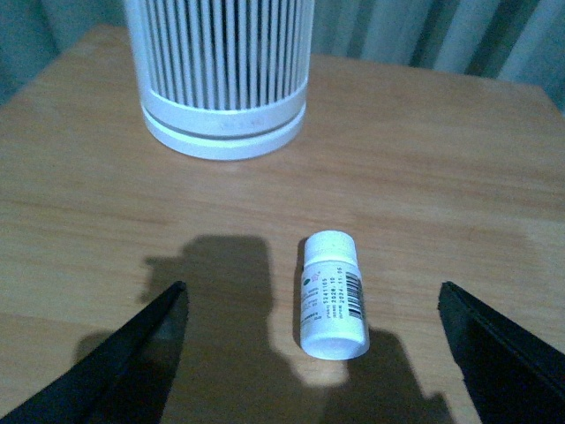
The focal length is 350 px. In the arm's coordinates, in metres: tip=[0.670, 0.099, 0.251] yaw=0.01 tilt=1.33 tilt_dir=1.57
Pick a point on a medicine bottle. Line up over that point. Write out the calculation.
Medicine bottle: at (334, 331)
Going straight down, the gripper lands at: (290, 388)
Offset right in the picture: about 0.016 m
Offset up in the picture: about 0.013 m
Picture right, in the arm's axes = (cos(yaw), sin(yaw)) = (cos(0.01), sin(0.01)) = (1.000, 0.010)
Picture up, in the arm's axes = (-sin(yaw), cos(yaw)) = (-0.010, 1.000)
Move = offset right * picture right + offset up * picture up = 0.016 * (1.000, 0.010) + 0.013 * (-0.010, 1.000) = (0.016, 0.013) m
Goal = tip + move = (0.670, 0.099) + (0.016, 0.013) = (0.686, 0.112) m
Distance to move = sqrt(0.016^2 + 0.013^2) = 0.021 m
Already lined up (within 0.02 m)? 0.021 >= 0.02, so no
